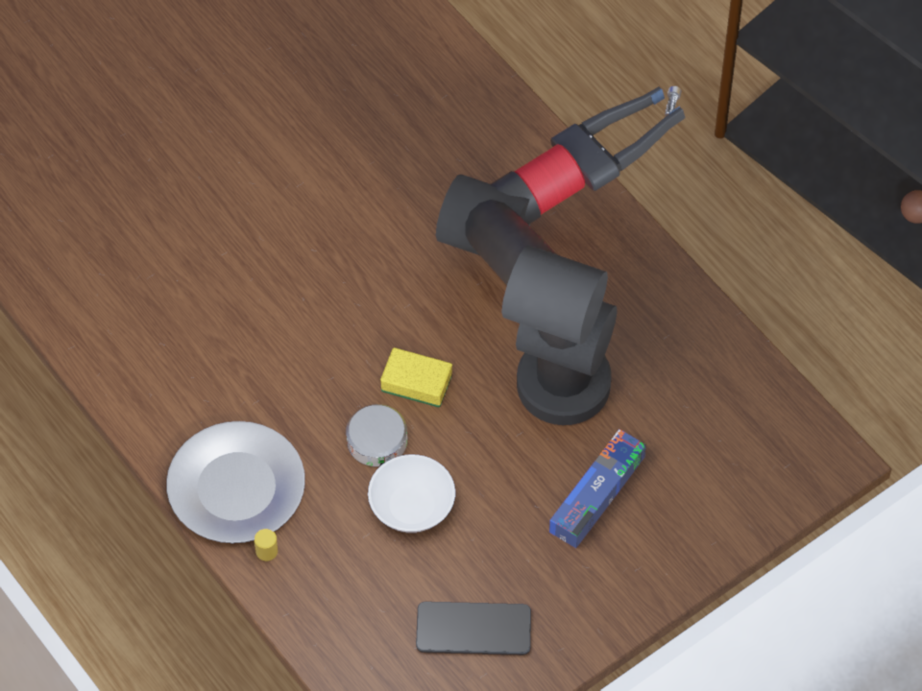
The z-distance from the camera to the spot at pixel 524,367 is 420 cm.
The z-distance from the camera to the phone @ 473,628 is 402 cm.
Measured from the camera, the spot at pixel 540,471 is 415 cm away.
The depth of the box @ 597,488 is 410 cm.
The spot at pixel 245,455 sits 416 cm from the camera.
